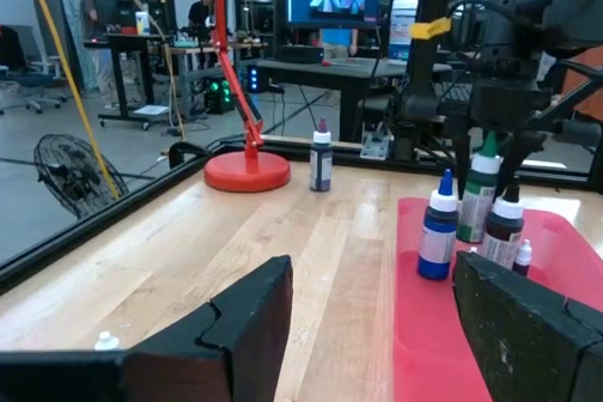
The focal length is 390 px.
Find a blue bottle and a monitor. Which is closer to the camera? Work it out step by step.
Blue bottle: pixel (442, 214), depth ≈ 40.9 cm
Monitor: pixel (333, 1), depth ≈ 123.5 cm
Compare the depths: 40.9 < 123.5
Answer: blue bottle
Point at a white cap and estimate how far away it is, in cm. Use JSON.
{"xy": [524, 257], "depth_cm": 42.1}
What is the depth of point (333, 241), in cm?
50.1
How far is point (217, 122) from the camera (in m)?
3.578
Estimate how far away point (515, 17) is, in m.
0.338
